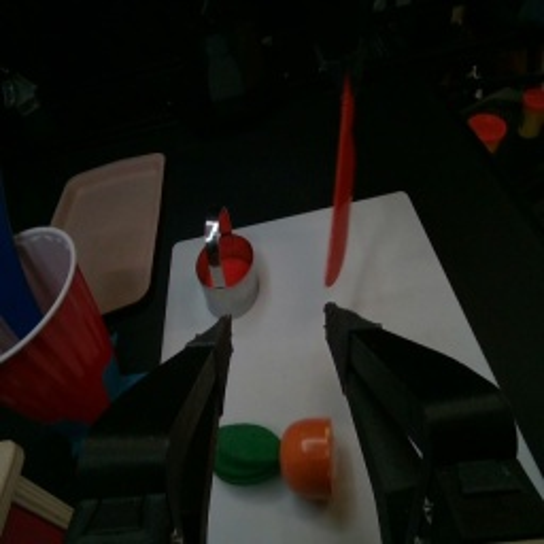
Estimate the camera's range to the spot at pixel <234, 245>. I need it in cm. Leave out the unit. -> 37
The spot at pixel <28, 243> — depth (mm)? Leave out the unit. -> 295
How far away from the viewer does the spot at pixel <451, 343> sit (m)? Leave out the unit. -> 0.31
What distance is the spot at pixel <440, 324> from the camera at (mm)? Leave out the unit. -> 319
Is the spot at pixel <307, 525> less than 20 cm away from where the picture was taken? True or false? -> false
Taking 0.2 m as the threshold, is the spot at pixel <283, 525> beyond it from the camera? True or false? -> true
